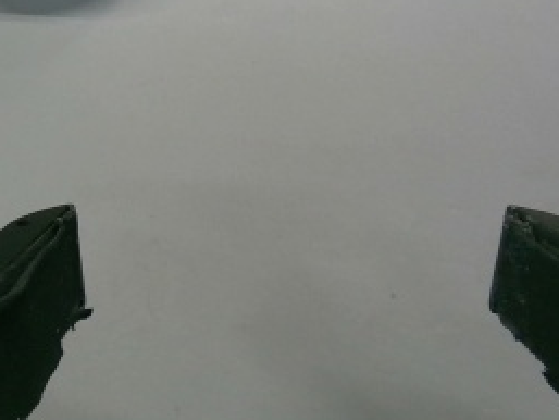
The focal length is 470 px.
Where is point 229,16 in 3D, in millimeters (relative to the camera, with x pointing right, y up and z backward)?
(-29, 113, -273)

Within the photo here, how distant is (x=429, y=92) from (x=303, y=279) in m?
0.115

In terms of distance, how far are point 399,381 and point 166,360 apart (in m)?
0.070

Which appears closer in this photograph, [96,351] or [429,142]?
[96,351]

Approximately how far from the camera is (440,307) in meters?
0.156

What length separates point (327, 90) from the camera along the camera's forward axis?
0.226m

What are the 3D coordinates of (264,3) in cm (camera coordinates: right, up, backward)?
(-0.9, 12.4, -28.1)

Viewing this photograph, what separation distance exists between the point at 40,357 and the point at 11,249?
0.060ft

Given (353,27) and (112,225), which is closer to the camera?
(112,225)

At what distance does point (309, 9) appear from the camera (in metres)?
0.273

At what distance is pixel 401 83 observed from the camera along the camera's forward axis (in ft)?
0.744

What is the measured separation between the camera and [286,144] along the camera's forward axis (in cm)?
20.4

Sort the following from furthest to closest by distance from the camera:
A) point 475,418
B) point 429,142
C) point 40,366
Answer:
point 429,142 > point 475,418 > point 40,366

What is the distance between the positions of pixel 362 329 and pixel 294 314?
0.85 inches

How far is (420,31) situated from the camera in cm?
25.3

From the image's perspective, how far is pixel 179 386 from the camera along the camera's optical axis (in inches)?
5.57

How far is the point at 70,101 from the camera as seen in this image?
0.228m

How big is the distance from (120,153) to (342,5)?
159 millimetres

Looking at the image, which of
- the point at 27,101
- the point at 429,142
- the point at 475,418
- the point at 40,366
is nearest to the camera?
the point at 40,366

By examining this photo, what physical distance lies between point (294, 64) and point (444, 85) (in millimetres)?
72

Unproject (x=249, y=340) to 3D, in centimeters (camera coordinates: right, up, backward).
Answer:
(-1.0, -4.1, -15.0)

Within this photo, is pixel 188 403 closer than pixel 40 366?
No

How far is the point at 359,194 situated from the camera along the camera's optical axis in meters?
0.185
